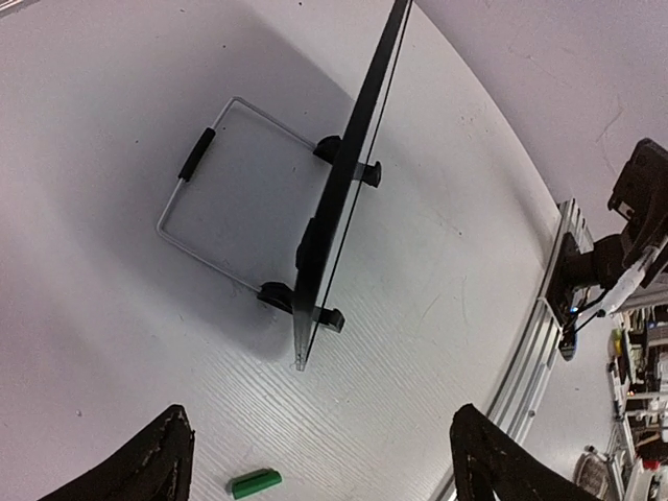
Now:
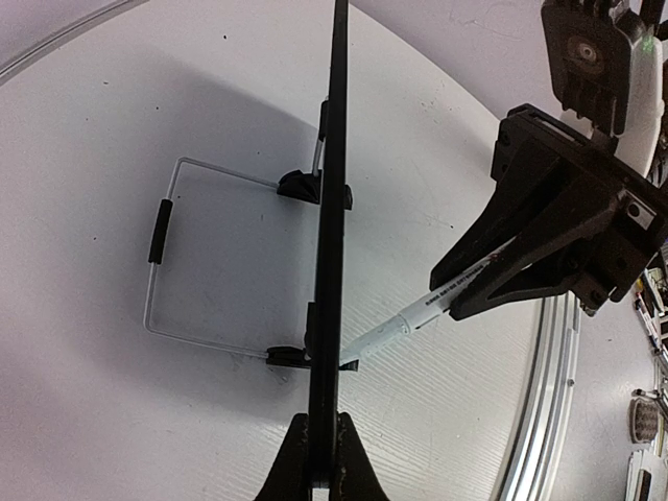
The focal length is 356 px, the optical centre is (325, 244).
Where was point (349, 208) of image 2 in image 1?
[375, 185]
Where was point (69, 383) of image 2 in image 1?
[72, 264]
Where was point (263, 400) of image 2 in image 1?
[249, 332]
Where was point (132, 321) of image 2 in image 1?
[149, 224]
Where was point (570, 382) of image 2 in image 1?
[531, 413]
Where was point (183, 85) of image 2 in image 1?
[252, 33]
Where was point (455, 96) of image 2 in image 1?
[494, 120]
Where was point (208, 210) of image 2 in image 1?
[247, 147]
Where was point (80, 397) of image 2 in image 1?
[79, 280]
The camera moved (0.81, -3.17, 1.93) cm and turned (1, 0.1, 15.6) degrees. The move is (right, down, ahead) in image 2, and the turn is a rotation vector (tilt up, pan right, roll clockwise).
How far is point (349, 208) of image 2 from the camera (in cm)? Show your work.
In image 1: (375, 185)
Lens distortion: small
Corrected for the turn = (375, 185) rotated by (-1, -0.1, -15.6) degrees = (357, 180)
Shift in y = 180 - 208 = -28 px
Pixels from centre = 180 - 244 = -64 px
Depth = (focal length · move down - pixels from centre · move ahead) / shift = (356 · (-3.17) - (-64) · 1.93) / (-28) = (-1128.52 - (-123.52)) / (-28) = -1005 / (-28) = 35.9 cm
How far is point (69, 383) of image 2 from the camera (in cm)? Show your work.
In image 1: (72, 264)
Lens distortion: too large to triangulate
Depth by eye ≈ 19.8 cm
